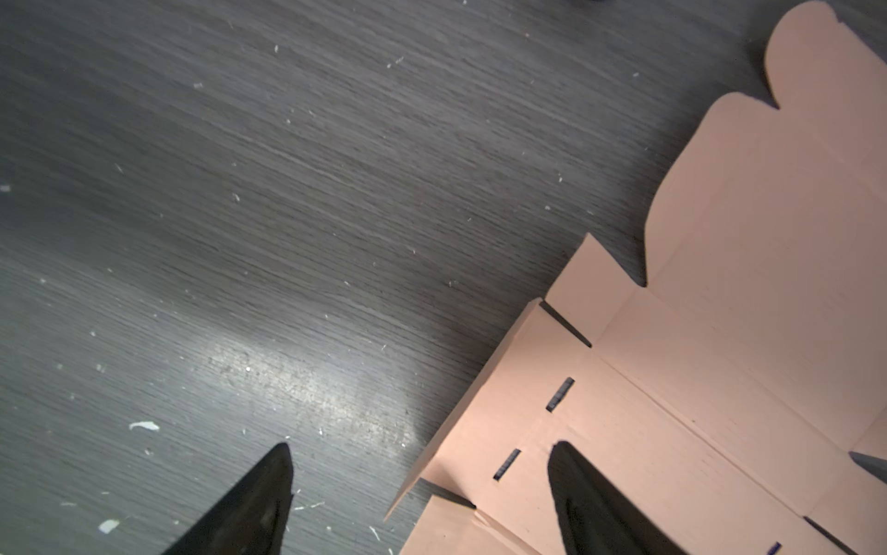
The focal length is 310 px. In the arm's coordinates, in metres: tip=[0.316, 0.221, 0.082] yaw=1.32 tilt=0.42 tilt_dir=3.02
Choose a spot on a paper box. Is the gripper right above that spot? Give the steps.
Paper box: at (719, 336)
Going straight down, the gripper lands at: (427, 375)
Gap right in the image ≈ 0.150 m
Gap up in the image ≈ 0.020 m
Image right, in the arm's axes = (cos(yaw), sin(yaw)) = (cos(1.32), sin(1.32)) = (0.248, 0.969)
Image up, in the arm's axes = (-sin(yaw), cos(yaw)) = (-0.969, 0.248)
Move = gap right × image right + gap up × image up = 0.150 × (0.248, 0.969) + 0.020 × (-0.969, 0.248) = (0.018, 0.150) m
New position = tip + move = (0.316, 0.221) + (0.018, 0.150) = (0.334, 0.371) m
Length of the move = √(0.018² + 0.150²) = 0.151 m
Lined up (within 0.02 m)? 0.151 ≥ 0.02, so no
